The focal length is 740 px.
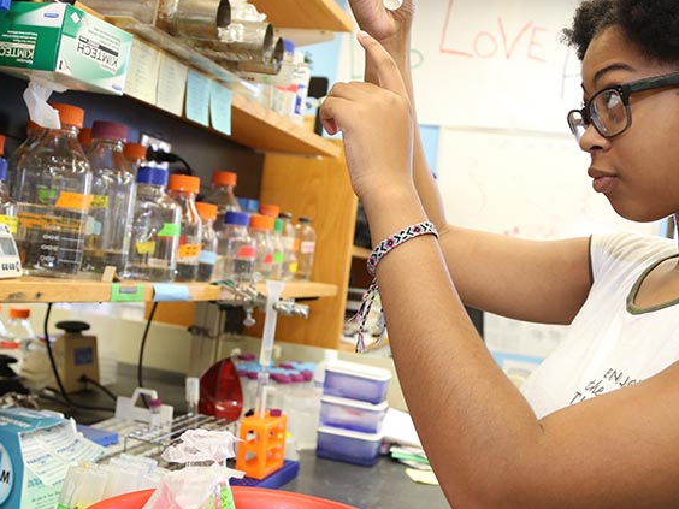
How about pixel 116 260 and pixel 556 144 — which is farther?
pixel 556 144

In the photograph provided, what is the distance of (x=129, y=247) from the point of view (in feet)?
5.14

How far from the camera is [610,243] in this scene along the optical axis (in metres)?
1.17

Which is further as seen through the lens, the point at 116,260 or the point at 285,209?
the point at 285,209

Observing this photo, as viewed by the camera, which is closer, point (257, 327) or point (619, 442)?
point (619, 442)

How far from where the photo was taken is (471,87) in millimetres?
4449

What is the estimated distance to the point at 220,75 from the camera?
1.60 meters

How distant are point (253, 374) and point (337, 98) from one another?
1373 mm

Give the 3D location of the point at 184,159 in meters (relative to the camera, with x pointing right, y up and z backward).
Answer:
(-0.47, 0.29, -2.29)

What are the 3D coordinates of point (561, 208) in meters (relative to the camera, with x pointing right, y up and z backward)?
(1.31, 0.27, -4.29)

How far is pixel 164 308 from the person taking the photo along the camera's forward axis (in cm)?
276

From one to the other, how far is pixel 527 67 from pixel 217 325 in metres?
2.81

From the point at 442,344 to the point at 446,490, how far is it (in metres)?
0.14

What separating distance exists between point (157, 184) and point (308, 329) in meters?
1.24

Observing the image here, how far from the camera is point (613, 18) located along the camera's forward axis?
96cm

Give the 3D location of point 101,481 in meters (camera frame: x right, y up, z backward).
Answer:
(-0.36, -0.35, -1.15)

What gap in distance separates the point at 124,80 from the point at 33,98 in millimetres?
148

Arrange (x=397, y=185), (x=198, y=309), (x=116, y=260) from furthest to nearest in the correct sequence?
1. (x=198, y=309)
2. (x=116, y=260)
3. (x=397, y=185)

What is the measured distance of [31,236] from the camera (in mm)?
1344

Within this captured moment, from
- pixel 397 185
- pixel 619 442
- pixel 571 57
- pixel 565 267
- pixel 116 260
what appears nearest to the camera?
pixel 619 442

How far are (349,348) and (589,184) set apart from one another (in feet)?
6.86

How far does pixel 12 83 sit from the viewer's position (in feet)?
5.18

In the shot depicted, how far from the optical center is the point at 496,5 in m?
4.40
